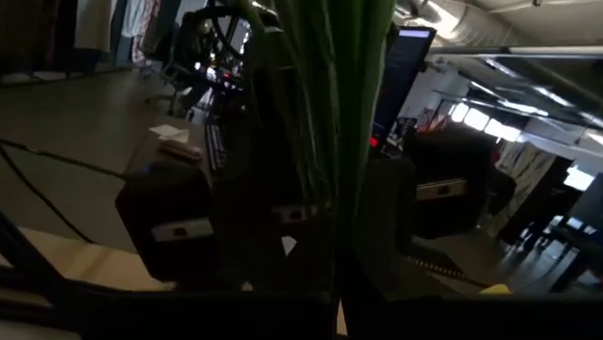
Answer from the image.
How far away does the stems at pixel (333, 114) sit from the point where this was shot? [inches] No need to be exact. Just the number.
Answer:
3
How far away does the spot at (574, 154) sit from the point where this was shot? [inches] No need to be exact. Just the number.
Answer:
177
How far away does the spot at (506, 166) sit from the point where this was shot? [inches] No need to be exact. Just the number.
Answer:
212
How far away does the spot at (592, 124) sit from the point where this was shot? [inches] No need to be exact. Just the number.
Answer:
175
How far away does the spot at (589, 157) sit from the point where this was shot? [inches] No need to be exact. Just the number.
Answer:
171
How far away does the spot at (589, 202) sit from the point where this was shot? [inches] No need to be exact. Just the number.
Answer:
92
